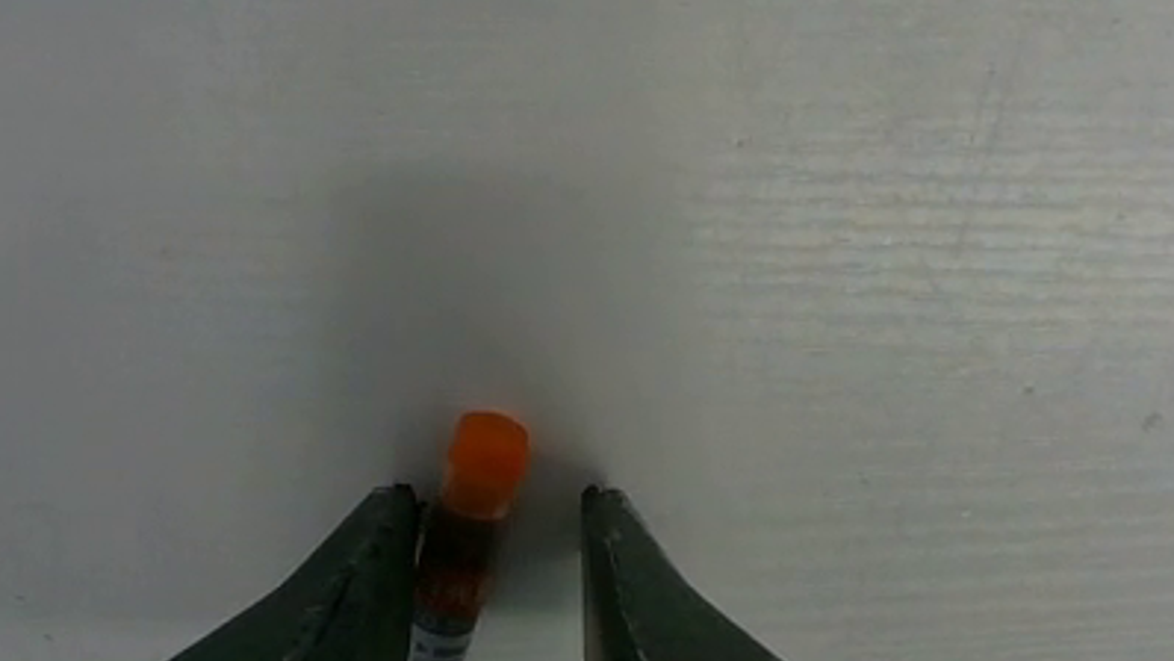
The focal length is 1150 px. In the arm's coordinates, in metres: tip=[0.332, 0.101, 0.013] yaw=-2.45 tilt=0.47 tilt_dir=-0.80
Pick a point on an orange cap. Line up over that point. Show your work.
Orange cap: at (491, 450)
Going straight down, the gripper lands at: (515, 503)
Offset right in the picture ≈ -0.002 m
Offset up in the picture ≈ 0.010 m
Picture right, in the arm's axes = (cos(yaw), sin(yaw)) = (cos(-2.45), sin(-2.45)) = (-0.770, -0.638)
Picture up, in the arm's axes = (-sin(yaw), cos(yaw)) = (0.638, -0.770)
Move = offset right × picture right + offset up × picture up = -0.002 × (-0.770, -0.638) + 0.010 × (0.638, -0.770) = (0.008, -0.006) m
Target = tip + move = (0.332, 0.101) + (0.008, -0.006) = (0.340, 0.095) m
Length of the move = √(0.008² + (-0.006)²) = 0.010 m
Lined up already (within 0.02 m)? 0.010 < 0.02, so yes
